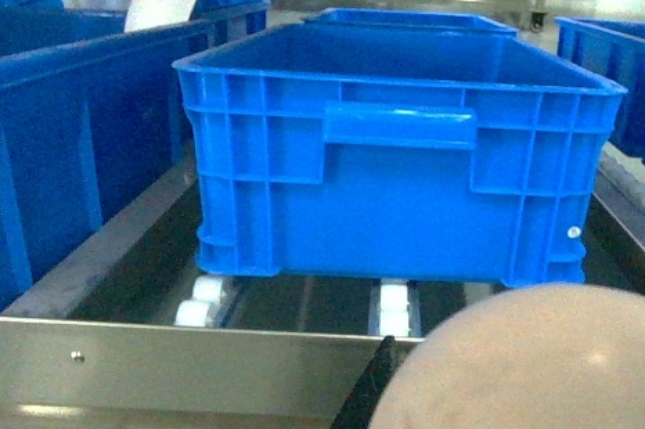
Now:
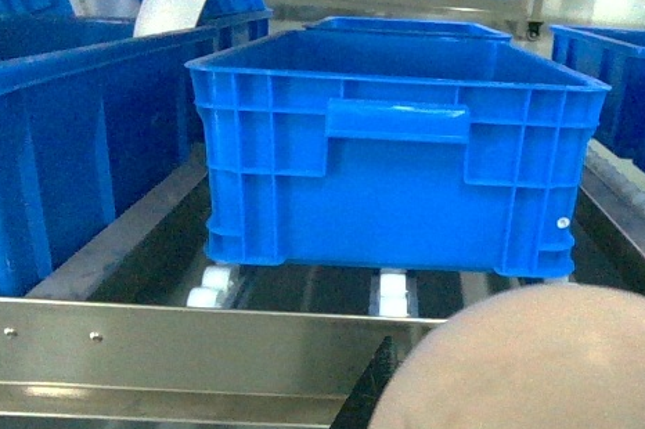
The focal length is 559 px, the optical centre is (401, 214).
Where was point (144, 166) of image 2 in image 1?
[134, 169]
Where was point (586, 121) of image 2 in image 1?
[600, 126]
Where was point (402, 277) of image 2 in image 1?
[403, 288]
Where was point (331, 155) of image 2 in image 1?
[329, 161]
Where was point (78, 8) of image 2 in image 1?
[67, 1]
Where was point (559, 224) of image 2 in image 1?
[570, 234]
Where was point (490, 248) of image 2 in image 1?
[497, 259]
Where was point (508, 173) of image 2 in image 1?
[517, 181]
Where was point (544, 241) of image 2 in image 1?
[554, 251]
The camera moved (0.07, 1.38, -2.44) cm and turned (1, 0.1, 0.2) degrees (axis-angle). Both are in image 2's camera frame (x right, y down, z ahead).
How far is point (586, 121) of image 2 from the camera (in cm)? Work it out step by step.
Same point in image 1: (600, 126)
Lens distortion: small
Corrected for the turn = (600, 126) rotated by (-1, -0.1, -0.2) degrees = (598, 135)
Shift in y = 135 − 121 = 14 px
Pixels from centre = 135 − 214 = -79 px
Depth = (focal length × move down − pixels from centre × move ahead) ÷ shift = (559 × 1.38 − (-79) × (-2.44)) ÷ 14 = (771.42 − 192.76) ÷ 14 = 578.66 ÷ 14 = 41.3 cm
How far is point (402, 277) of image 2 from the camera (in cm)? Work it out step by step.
Same point in image 1: (403, 288)
Lens distortion: small
Corrected for the turn = (403, 288) rotated by (-1, -0.1, -0.2) degrees = (402, 298)
Shift in y = 298 − 277 = 21 px
Pixels from centre = 298 − 214 = 84 px
Depth = (focal length × move down − pixels from centre × move ahead) ÷ shift = (559 × 1.38 − 84 × (-2.44)) ÷ 21 = (771.42 − (-204.96)) ÷ 21 = 976.38 ÷ 21 = 46.5 cm
